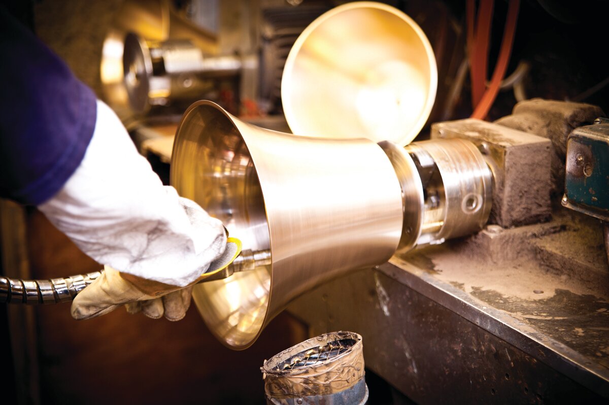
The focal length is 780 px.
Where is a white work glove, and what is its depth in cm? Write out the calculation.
Location: (133, 213)
Endpoints: (80, 164), (199, 274)
Size in the image = sqrt((199 - 80)^2 + (274 - 164)^2) = 162 px
Real size ≈ 17.6 cm
Depth = focal length * real size / size in the image = 780 * 17.6 / 162 = 84.7 cm
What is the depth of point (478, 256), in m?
1.173
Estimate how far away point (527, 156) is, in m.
1.134
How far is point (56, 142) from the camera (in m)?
0.792
